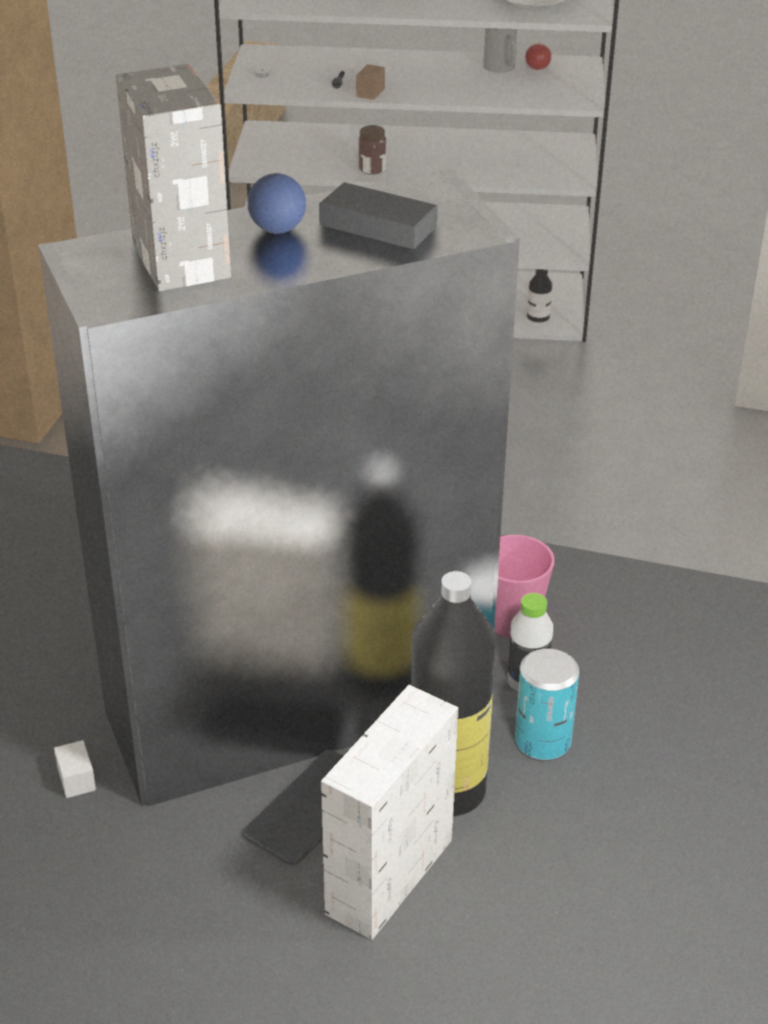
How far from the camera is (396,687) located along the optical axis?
1874 millimetres

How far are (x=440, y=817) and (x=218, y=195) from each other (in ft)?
2.31

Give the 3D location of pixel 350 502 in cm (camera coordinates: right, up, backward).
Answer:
(-3.5, 1.0, -167.9)

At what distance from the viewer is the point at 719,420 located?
3.61m

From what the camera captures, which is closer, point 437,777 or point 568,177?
point 437,777

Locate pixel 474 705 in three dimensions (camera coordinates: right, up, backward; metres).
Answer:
(0.096, -0.205, -1.720)

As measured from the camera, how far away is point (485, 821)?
5.957 feet

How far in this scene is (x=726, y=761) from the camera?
188.8 centimetres

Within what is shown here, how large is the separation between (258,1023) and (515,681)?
1.797 ft

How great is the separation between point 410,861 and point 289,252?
25.37 inches

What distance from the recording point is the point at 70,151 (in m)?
4.63

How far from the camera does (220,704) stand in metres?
1.78

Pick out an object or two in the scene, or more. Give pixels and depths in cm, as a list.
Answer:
- bottle (459, 680): 168.9 cm

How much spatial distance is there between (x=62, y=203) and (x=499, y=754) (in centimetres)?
197.1

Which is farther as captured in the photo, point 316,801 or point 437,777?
point 316,801

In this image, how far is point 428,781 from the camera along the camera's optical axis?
166.7cm

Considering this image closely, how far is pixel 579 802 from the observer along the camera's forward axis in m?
1.84

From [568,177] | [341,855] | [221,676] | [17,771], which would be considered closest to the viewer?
[341,855]
